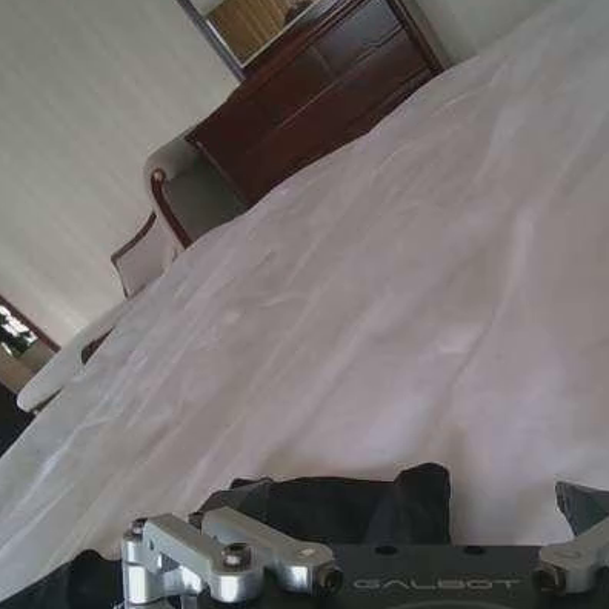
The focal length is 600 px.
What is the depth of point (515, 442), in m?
0.281
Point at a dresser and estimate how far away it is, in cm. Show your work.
Pixel: (326, 82)
Edges: (215, 166), (418, 12)
Size in the image = sqrt((418 - 215)^2 + (166 - 12)^2) = 255 px
Actual size ≈ 116.1 cm
Distance from the camera = focal length * actual size / size in the image = 600 * 116.1 / 255 = 273.2 cm
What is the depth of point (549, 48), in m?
0.722
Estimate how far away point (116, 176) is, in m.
3.478
